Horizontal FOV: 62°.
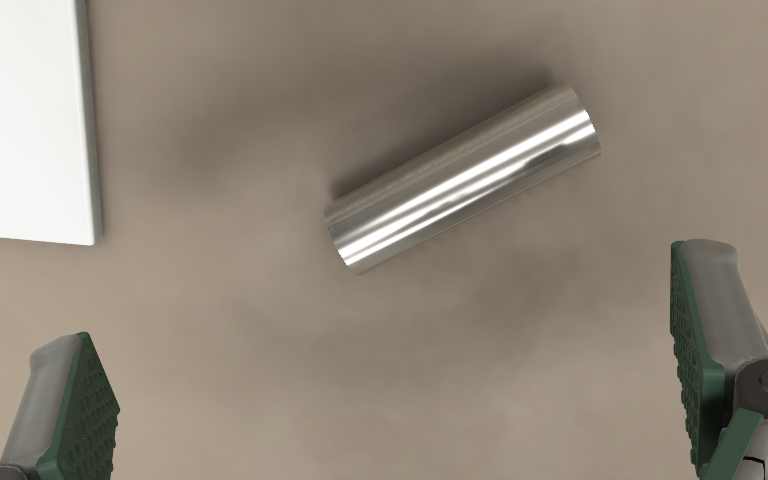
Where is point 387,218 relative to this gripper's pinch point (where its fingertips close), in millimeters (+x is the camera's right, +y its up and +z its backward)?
(2, 29, -52)

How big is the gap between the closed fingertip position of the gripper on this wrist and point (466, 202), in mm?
66

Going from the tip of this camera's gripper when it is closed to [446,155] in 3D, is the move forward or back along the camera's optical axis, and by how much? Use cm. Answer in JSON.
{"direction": "forward", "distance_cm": 5.1}

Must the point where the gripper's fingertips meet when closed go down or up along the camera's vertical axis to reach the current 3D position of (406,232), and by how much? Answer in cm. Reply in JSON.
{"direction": "up", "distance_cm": 2.4}

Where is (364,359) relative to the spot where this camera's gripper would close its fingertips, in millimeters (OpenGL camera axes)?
(-7, -27, -107)

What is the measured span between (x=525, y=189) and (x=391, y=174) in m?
0.045

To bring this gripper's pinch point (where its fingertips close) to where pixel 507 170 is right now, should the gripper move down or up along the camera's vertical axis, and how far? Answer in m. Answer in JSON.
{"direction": "up", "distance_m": 0.044}

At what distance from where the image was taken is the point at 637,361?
0.871ft

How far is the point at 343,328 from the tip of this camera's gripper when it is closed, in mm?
103

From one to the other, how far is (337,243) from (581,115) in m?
0.087

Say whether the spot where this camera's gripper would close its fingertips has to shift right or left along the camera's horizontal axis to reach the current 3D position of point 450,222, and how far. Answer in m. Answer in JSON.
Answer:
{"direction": "right", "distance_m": 0.023}

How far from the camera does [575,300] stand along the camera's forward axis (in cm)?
25.4

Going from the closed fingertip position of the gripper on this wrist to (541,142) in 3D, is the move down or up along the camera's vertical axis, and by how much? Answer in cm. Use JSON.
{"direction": "up", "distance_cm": 5.2}

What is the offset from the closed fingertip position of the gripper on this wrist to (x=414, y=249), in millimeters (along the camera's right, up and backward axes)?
(12, 18, -66)

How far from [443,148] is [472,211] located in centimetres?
2.3

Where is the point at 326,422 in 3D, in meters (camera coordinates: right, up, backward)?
(-0.025, -0.079, -0.276)

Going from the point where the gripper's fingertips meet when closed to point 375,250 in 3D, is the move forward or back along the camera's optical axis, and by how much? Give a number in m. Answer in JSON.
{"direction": "forward", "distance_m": 0.057}

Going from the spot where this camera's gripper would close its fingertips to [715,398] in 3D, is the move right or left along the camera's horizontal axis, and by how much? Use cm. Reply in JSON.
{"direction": "right", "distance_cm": 5.6}

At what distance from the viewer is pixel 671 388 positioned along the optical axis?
0.271 meters

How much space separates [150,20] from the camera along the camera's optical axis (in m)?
0.209
